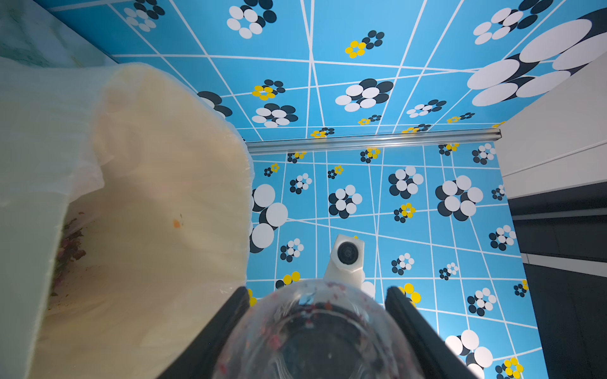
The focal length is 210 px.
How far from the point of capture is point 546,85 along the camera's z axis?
0.500m

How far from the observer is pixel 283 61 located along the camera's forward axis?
41.9 centimetres

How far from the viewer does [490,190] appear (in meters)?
0.670

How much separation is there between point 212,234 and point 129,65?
0.692 ft

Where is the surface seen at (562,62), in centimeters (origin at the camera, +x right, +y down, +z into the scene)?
(51.3, -22.4, 43.6)

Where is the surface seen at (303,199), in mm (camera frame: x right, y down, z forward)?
(-36, 71, 755)

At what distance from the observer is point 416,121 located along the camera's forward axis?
0.650 m

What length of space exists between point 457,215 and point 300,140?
0.559 m

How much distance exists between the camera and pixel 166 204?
0.967ft

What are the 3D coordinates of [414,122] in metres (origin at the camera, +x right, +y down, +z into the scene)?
(0.311, -0.160, 0.656)

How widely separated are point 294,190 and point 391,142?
14.70 inches

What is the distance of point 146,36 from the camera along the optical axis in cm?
36.3

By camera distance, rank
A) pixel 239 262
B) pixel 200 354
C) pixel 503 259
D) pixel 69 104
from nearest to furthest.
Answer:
pixel 200 354 → pixel 69 104 → pixel 239 262 → pixel 503 259

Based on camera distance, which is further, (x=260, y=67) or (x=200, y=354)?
(x=260, y=67)

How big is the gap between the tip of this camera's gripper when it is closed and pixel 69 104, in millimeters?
140

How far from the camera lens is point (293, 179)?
0.777 meters

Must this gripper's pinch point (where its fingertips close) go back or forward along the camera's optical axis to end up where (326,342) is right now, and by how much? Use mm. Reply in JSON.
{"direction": "back", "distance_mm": 23}

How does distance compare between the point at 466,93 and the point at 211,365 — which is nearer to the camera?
the point at 211,365

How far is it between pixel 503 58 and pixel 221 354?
0.609 m

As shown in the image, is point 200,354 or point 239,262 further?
point 239,262

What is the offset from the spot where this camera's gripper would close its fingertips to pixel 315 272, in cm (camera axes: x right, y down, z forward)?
(0.7, 23.9, 60.1)

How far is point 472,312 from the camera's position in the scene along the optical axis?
0.596 metres

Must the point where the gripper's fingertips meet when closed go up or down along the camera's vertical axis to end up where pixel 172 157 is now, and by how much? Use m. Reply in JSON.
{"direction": "up", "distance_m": 0.074}

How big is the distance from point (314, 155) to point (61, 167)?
70.6 cm

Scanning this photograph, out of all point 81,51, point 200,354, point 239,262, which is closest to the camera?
point 200,354

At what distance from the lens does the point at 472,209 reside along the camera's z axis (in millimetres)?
664

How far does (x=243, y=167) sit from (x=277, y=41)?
0.230 metres
